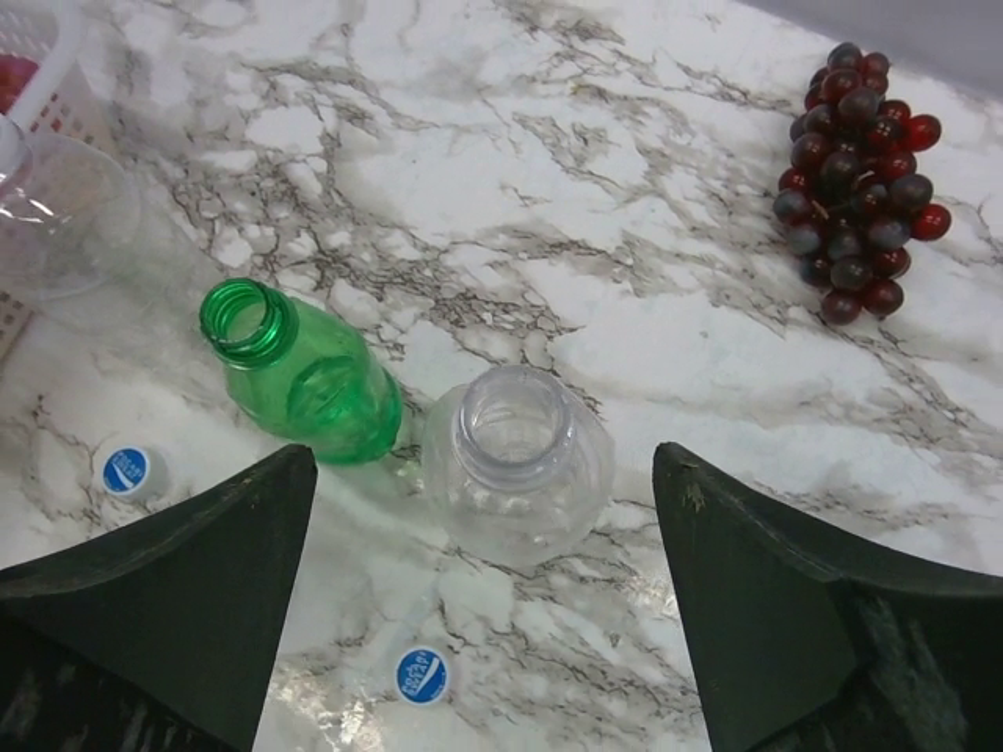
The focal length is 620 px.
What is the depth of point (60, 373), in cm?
37.5
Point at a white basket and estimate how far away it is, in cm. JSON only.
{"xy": [39, 30], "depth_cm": 34.3}
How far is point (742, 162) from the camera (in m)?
0.403
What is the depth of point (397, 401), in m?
0.330
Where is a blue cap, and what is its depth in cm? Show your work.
Location: (423, 666)
Edge pixels: (422, 646), (422, 705)
Size in pixels = 705 - 646 = 59 px
True size ≈ 2.7 cm
Distance from the camera = focal length × true size / size in pixels = 620 × 2.7 / 59 = 28.4 cm
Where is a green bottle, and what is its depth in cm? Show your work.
Location: (304, 376)
Edge pixels: (266, 430), (330, 315)
Size in pixels = √((330 - 266)² + (430 - 315)²) = 132 px
True size ≈ 5.3 cm
Distance from the camera = focal length × true size / size in pixels = 620 × 5.3 / 132 = 24.9 cm
